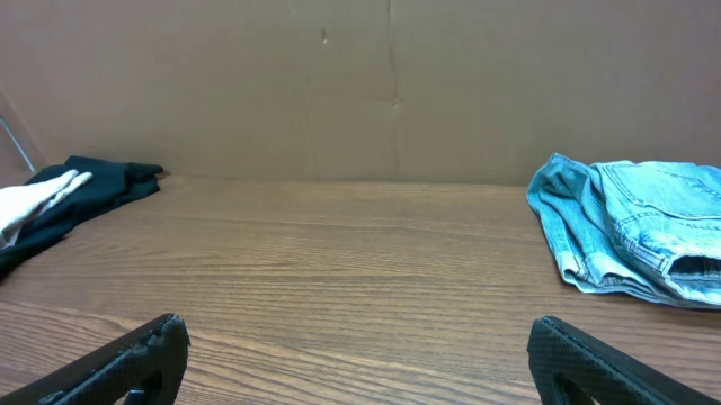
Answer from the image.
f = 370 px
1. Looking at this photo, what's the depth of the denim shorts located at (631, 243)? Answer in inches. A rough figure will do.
14 in
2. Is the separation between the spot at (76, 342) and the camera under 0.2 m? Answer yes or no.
no
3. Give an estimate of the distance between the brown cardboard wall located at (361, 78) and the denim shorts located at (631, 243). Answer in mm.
410 mm
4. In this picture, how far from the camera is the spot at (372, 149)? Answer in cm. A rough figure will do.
63 cm
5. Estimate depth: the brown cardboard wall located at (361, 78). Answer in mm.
567 mm
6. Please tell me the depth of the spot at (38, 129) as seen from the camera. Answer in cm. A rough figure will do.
78 cm
